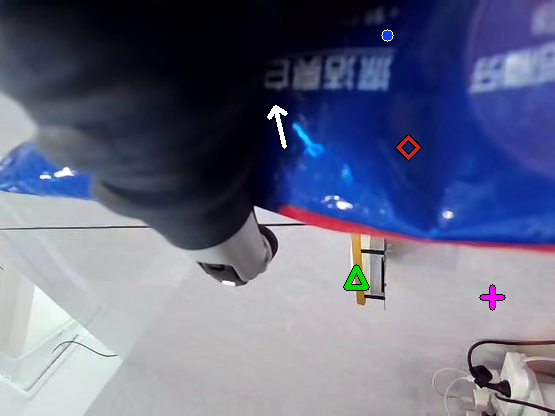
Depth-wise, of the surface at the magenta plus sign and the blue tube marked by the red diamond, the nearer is the blue tube marked by the red diamond.
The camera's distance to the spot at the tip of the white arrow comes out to 7.3 cm.
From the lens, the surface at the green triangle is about 42.2 cm away.
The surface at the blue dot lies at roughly 6.2 cm from the camera.
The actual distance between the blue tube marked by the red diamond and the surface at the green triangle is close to 38.4 cm.
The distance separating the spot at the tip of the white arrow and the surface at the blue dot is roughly 3.1 cm.
